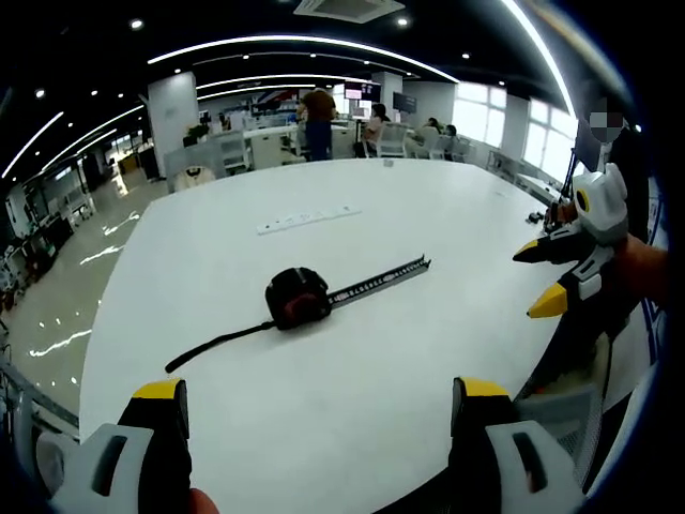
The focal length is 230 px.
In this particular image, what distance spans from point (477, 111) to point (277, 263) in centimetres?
614.0

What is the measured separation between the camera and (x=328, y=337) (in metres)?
0.318

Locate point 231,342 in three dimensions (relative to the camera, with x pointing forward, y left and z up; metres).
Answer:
(0.306, 0.145, -0.105)

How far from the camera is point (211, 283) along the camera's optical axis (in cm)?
39.7

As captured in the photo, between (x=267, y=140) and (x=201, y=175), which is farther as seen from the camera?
(x=267, y=140)

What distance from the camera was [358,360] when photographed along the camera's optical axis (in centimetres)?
29.0

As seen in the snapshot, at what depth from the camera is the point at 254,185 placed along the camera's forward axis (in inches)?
31.73

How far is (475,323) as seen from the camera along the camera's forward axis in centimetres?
32.7

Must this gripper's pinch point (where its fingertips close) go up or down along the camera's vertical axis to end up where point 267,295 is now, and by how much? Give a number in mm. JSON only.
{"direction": "up", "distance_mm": 25}

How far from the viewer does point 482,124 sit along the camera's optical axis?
359.0 cm

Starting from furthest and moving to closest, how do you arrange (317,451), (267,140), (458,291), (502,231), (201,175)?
1. (267,140)
2. (201,175)
3. (502,231)
4. (458,291)
5. (317,451)

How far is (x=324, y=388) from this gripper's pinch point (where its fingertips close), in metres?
0.170

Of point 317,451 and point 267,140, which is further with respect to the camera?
point 267,140

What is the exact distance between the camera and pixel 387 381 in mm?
265

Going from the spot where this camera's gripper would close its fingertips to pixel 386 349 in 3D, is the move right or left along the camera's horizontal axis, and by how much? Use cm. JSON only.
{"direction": "right", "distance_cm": 7.9}

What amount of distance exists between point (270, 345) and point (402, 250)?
1.127 ft

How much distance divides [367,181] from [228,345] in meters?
0.774

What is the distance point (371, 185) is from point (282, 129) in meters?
2.997

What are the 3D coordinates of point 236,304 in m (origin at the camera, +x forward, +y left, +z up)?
(0.361, 0.157, -0.056)

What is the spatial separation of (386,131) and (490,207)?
95.68 inches

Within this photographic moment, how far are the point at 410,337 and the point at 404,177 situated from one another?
0.837 meters

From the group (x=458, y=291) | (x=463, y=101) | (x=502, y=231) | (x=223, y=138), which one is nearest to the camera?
(x=458, y=291)

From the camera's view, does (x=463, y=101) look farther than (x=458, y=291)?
Yes

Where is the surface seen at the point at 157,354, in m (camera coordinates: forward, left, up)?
(0.270, 0.274, -0.134)

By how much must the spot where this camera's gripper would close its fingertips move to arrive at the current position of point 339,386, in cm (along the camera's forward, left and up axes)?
(14.6, -1.1, -8.6)

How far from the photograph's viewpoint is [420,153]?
3.141m

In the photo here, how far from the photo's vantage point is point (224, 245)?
49.1 cm
